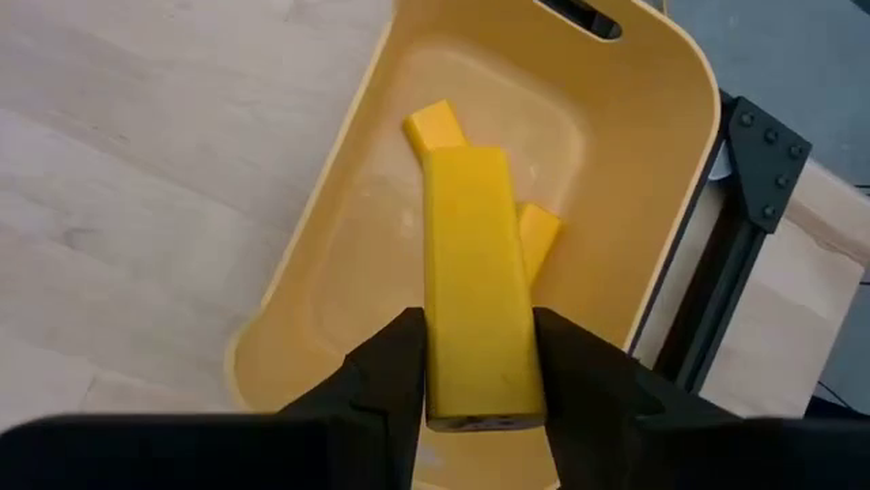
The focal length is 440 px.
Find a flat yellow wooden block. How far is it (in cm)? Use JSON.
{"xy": [472, 278], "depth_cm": 9.7}
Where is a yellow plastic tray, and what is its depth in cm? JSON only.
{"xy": [653, 151], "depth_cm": 20.0}
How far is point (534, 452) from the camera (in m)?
0.19
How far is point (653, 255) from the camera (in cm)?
18.0
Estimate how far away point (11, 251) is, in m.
0.20
